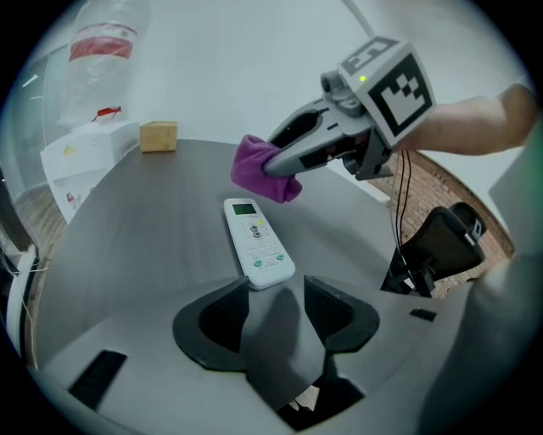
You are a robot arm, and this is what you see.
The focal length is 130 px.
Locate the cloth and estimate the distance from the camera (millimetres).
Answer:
x=258, y=168, 156 millimeters
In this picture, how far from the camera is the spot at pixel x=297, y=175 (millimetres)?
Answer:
About 472 millimeters
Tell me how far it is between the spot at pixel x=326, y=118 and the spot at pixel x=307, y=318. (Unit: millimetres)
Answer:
About 203 millimeters
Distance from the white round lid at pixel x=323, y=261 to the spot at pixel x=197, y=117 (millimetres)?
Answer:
Not in the image
